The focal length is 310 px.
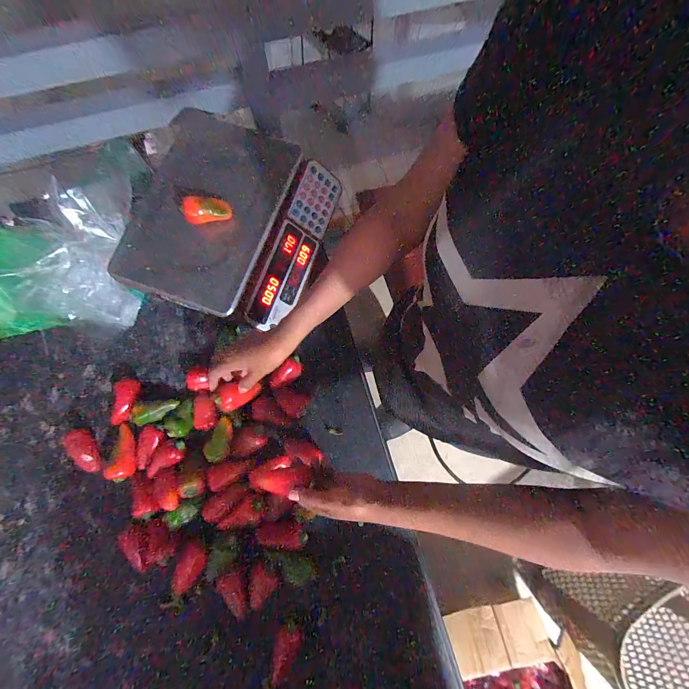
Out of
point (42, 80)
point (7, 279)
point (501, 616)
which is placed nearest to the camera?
point (42, 80)

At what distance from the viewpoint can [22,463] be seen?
54.6cm

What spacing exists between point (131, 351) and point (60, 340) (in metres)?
0.128

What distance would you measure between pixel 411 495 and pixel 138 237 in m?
0.580

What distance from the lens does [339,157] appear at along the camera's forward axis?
1.950ft

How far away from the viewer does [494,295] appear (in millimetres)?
218

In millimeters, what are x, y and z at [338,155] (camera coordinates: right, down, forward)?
(-11, -362, 592)

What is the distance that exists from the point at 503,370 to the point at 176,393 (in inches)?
21.33

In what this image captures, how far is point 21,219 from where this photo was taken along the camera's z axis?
0.558 meters

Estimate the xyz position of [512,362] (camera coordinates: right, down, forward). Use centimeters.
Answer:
(11.7, 1.3, 21.4)

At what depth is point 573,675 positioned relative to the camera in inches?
35.81

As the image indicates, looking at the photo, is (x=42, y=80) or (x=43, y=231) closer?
(x=42, y=80)

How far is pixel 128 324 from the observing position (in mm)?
605

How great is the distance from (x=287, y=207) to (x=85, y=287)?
41.3 cm

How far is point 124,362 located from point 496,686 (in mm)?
1335

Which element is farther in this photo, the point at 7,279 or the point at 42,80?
the point at 7,279

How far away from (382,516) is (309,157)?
1.987 ft

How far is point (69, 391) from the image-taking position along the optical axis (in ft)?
1.887

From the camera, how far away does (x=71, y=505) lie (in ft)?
1.777

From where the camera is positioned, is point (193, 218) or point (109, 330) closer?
point (193, 218)

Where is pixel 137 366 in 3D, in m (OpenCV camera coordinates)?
(-0.393, 0.042, 0.586)

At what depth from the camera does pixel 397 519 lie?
37.1 cm

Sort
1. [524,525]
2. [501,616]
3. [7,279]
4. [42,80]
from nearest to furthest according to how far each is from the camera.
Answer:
[524,525] < [42,80] < [7,279] < [501,616]
